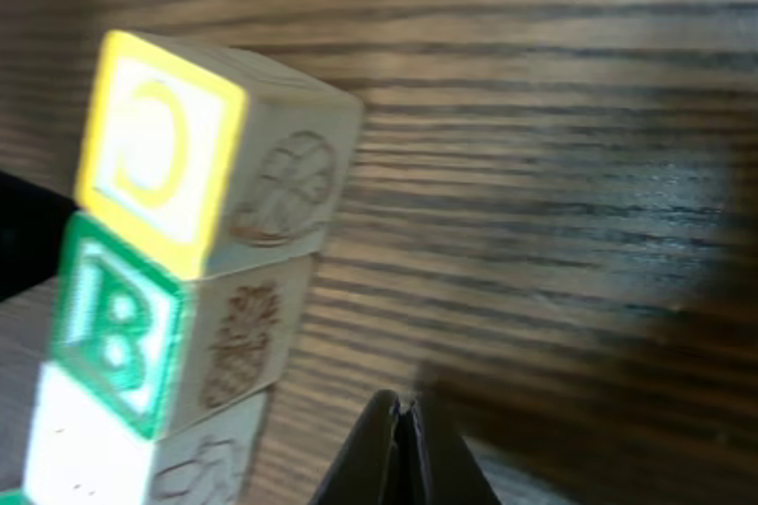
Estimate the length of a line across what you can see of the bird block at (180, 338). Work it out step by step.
Physical span ≈ 4.1 cm
Edge pixels: (56, 314), (286, 359)
Span in the image = √((286 − 56)² + (359 − 314)²) = 234 px
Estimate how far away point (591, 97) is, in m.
0.086
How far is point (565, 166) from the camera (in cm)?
8.9
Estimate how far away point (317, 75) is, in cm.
11.0
